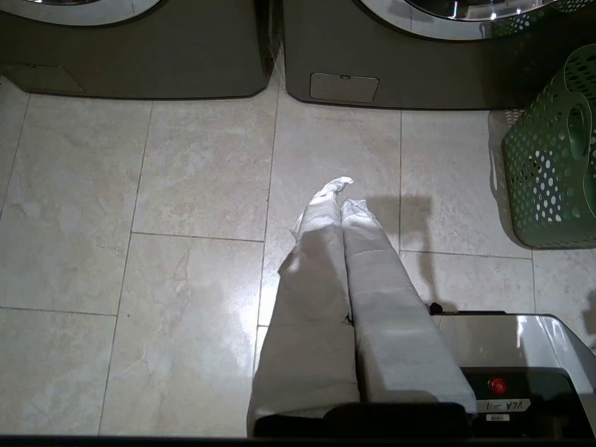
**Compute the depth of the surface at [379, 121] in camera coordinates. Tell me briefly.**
The camera sees the surface at [379, 121] at a depth of 1107 millimetres.

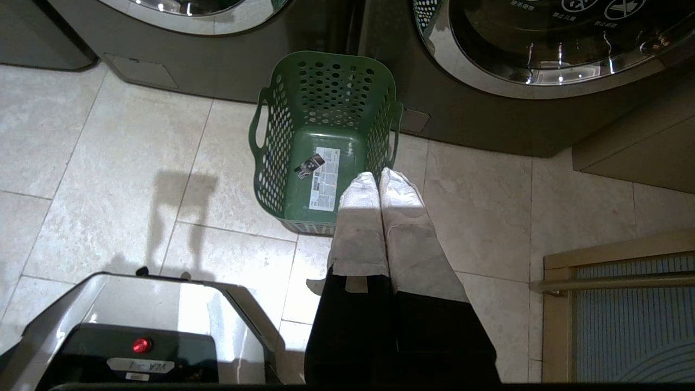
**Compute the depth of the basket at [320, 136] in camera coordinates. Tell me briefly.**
The camera sees the basket at [320, 136] at a depth of 1073 millimetres.

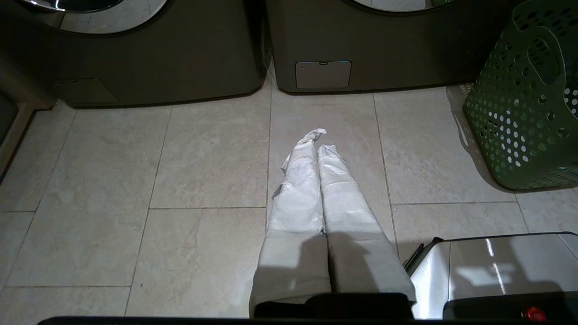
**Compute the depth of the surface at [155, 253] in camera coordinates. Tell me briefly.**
The camera sees the surface at [155, 253] at a depth of 791 millimetres.

